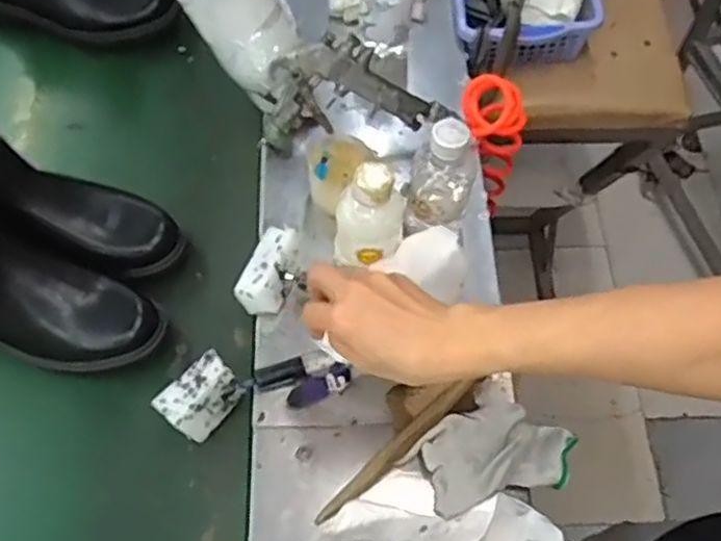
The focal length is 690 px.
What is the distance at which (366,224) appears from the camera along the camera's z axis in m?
0.587

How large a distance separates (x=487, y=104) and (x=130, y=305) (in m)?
0.447

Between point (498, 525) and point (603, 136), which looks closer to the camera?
point (498, 525)

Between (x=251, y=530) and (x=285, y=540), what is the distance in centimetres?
3.0

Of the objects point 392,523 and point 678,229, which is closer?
point 392,523

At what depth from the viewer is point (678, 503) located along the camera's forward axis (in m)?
1.316

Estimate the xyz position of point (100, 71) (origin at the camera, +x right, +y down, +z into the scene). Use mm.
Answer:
(-324, -247, 873)

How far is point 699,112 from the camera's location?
1.641 meters

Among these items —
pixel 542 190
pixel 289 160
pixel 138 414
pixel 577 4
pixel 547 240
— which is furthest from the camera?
pixel 547 240

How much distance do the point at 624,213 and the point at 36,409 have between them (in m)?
1.370

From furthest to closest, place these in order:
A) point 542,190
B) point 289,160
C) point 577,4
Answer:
1. point 542,190
2. point 577,4
3. point 289,160

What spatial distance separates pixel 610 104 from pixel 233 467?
0.621 m

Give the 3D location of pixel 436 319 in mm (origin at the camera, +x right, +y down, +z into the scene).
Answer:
(51, 33, 460)

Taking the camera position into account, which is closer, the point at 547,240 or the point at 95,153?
the point at 95,153

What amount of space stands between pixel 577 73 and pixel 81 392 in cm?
68.4

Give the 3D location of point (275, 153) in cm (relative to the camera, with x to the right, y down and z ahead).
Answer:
(-9.2, -12.5, 75.0)

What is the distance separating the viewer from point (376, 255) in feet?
2.043

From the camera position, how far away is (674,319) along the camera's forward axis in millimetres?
388

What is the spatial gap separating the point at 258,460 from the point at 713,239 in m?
1.410

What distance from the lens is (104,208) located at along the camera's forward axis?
68.4cm

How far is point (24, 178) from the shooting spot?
0.642 meters

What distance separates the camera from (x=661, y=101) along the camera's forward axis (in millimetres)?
886

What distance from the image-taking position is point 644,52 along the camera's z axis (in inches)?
35.59
